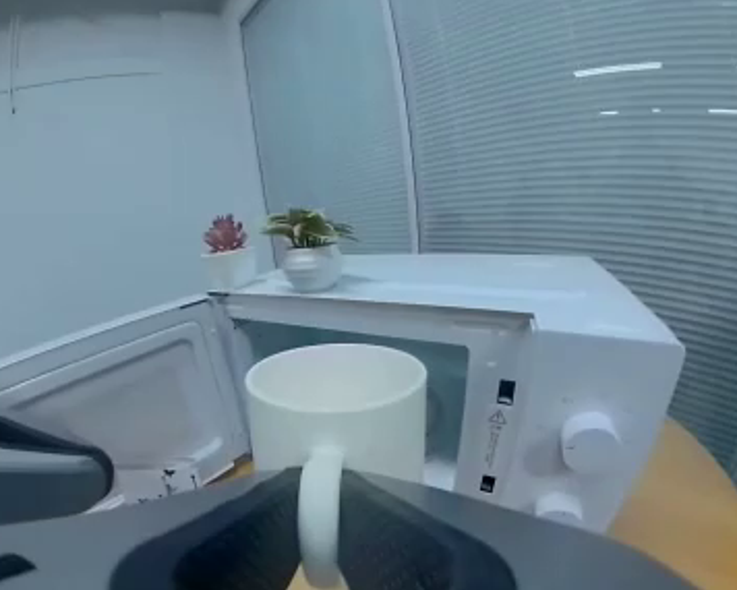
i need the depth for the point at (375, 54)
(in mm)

1022 millimeters

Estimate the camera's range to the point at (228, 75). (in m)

1.74 meters

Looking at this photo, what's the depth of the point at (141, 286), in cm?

151 centimeters

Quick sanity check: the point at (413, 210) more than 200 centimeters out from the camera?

nope

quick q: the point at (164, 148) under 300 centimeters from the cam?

yep

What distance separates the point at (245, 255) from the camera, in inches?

14 inches

